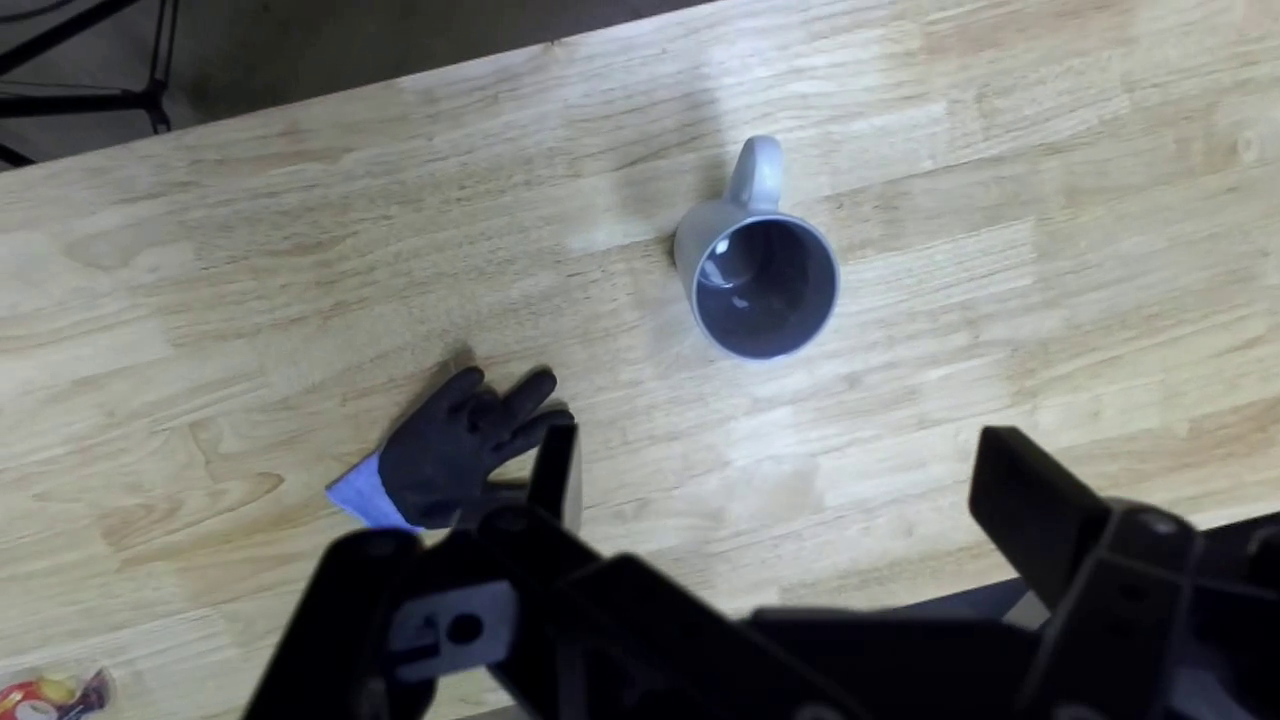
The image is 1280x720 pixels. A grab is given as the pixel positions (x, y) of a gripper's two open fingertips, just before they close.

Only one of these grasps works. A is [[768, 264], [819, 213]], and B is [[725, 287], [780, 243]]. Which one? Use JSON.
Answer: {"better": "A", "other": "misses"}

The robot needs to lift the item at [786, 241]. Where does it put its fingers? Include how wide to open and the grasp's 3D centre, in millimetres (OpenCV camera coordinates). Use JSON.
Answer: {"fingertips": [[679, 312], [792, 201]], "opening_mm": 90, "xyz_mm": [53, -62, 425]}

